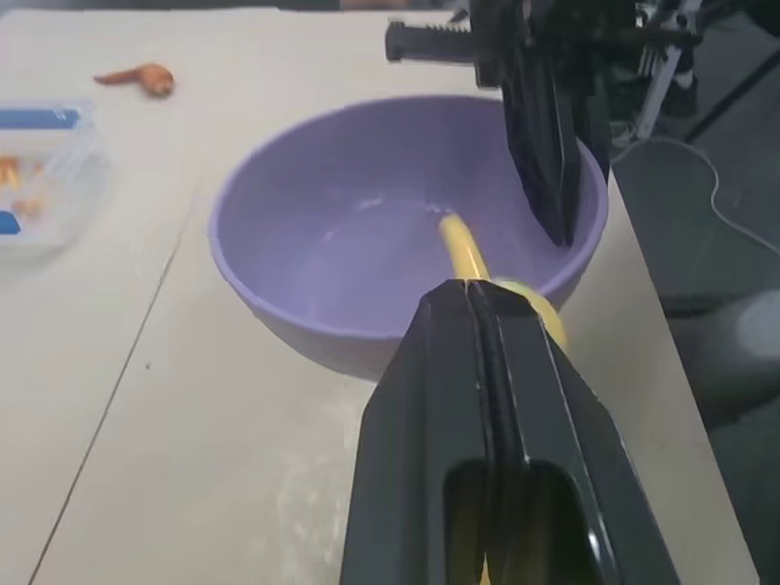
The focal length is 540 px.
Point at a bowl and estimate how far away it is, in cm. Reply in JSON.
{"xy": [327, 240], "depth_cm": 23.2}
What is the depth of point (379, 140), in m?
0.24
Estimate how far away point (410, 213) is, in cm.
24.0
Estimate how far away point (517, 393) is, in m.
0.06
